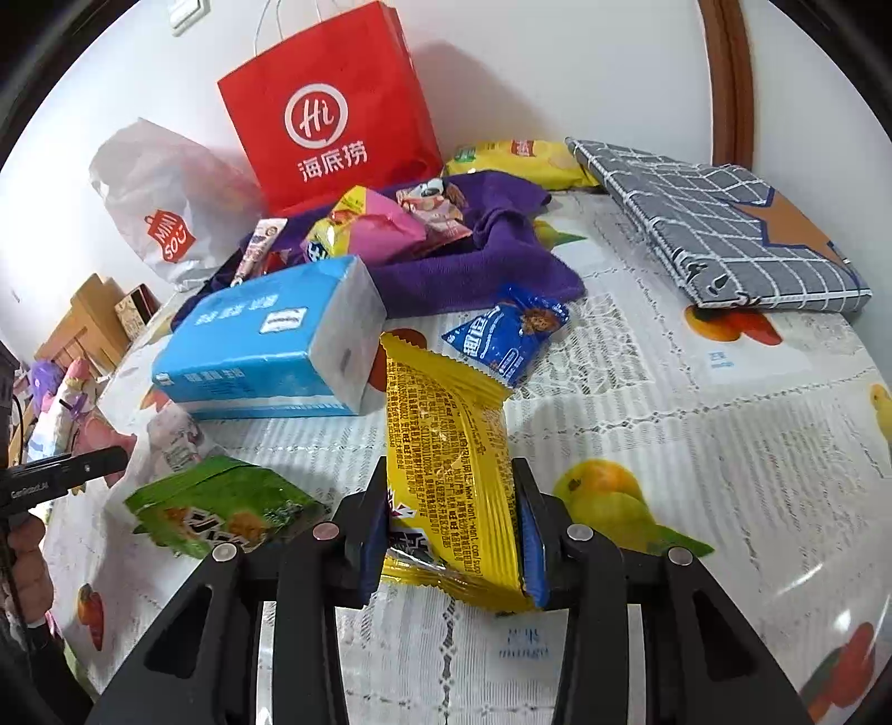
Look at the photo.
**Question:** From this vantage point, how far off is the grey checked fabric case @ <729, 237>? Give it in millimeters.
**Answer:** 200 mm

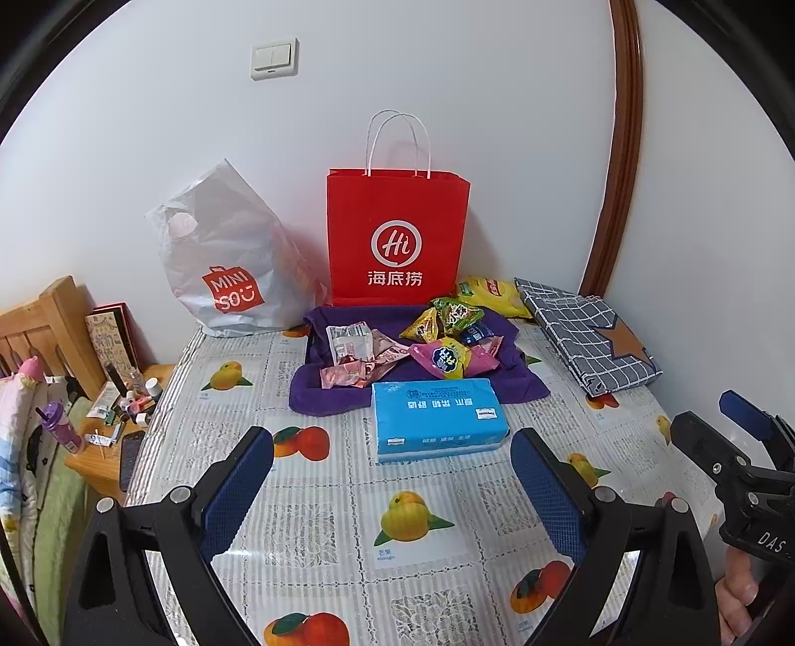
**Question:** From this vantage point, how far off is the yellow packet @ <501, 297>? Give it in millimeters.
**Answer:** 619 mm

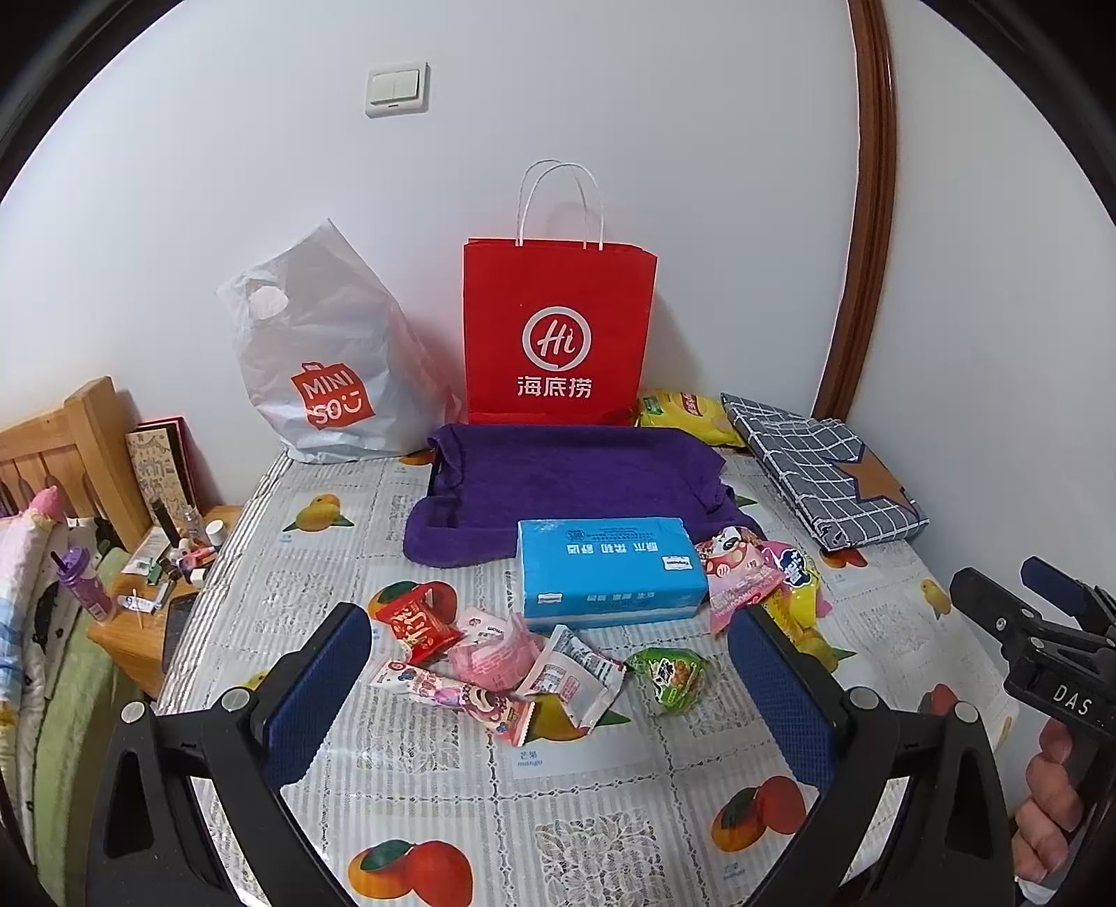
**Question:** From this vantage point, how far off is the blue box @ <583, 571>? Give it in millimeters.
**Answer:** 337 mm

